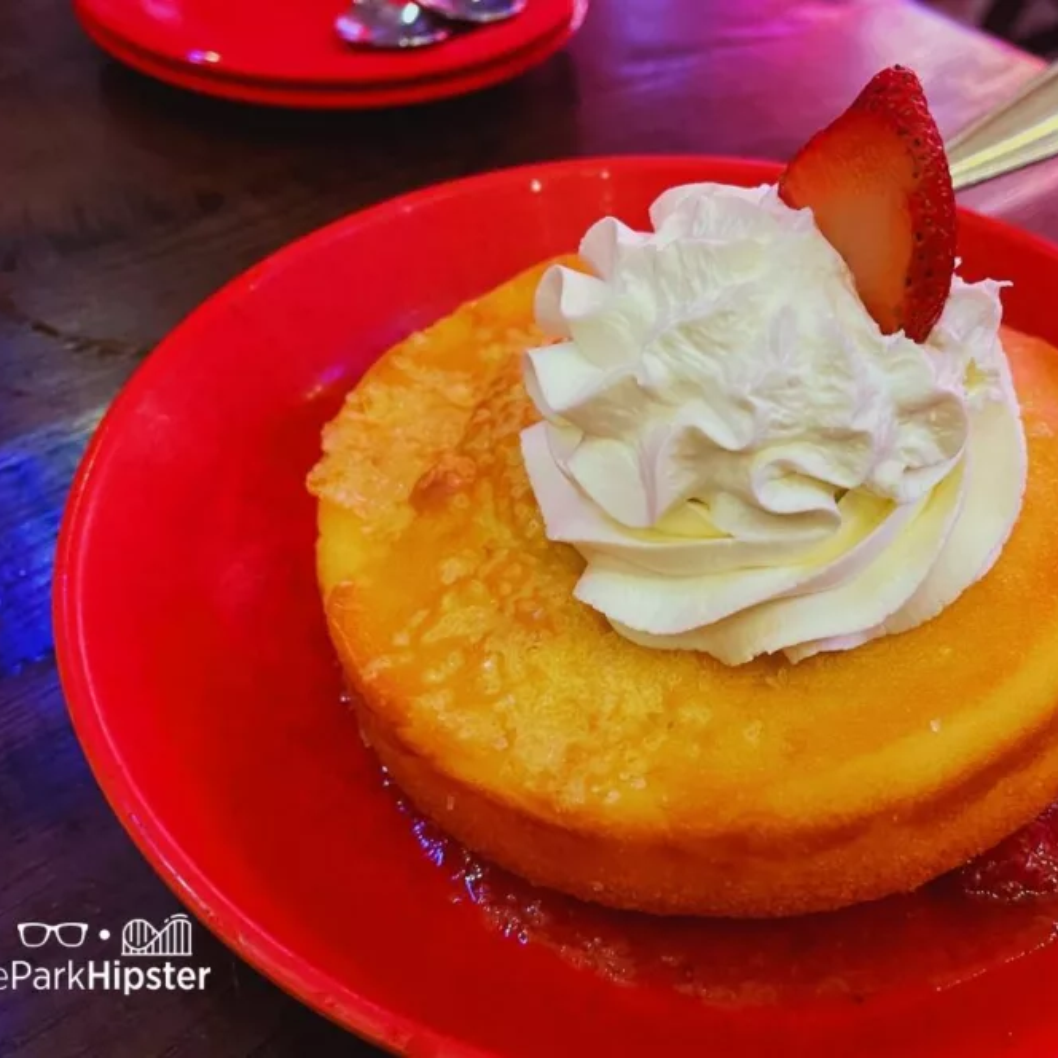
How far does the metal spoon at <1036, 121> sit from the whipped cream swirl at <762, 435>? 15.5 cm
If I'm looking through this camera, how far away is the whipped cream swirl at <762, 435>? 27.1 cm
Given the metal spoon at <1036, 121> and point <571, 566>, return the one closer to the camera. point <571, 566>
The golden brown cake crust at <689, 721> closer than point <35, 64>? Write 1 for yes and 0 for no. 1
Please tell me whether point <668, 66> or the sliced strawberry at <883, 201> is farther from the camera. point <668, 66>
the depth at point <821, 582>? 27.4 cm
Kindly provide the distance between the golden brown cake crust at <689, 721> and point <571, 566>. 3.4 cm
